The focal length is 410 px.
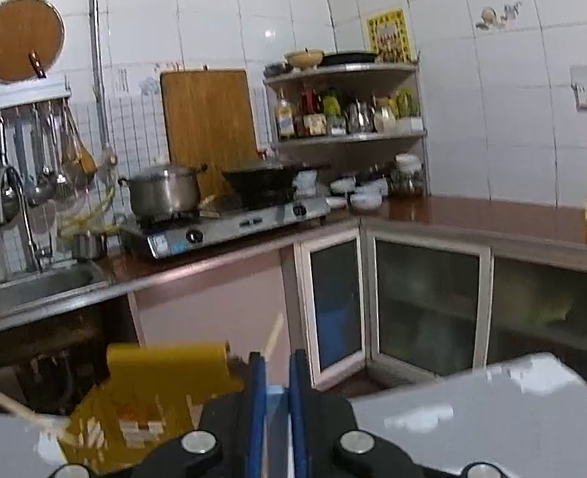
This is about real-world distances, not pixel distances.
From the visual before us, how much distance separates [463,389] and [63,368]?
1.249 m

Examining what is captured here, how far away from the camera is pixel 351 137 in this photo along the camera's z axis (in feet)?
5.868

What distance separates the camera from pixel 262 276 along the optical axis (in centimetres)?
139.9

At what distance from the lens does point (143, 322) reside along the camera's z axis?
1.115m

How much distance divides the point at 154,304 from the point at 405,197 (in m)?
1.273

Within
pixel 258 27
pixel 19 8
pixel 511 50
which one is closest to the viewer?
pixel 19 8

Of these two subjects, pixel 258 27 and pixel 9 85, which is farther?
pixel 258 27

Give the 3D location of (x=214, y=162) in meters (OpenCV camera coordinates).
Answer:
(-0.346, -0.338, 1.778)

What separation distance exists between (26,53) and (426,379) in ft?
6.547

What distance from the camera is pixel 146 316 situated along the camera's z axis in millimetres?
1120

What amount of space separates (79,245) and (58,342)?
1.562 ft

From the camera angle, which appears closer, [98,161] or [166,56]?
[98,161]

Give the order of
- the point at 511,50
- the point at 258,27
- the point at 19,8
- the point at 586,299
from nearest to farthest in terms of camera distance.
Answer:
1. the point at 586,299
2. the point at 19,8
3. the point at 511,50
4. the point at 258,27

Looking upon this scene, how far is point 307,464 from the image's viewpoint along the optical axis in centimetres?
7.2

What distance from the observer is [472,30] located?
1537mm

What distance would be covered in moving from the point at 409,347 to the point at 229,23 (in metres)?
1.659

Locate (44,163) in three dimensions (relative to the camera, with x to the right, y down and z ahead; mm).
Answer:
(-913, -288, 1307)

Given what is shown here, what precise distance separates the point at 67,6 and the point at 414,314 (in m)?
1.858

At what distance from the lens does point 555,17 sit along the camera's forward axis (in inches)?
48.22

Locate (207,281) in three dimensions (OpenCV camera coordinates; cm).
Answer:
(-26.5, 13.2, 125.5)

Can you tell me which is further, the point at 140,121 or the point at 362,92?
the point at 362,92

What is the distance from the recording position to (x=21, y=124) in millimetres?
1227

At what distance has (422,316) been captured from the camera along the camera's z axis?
1489mm
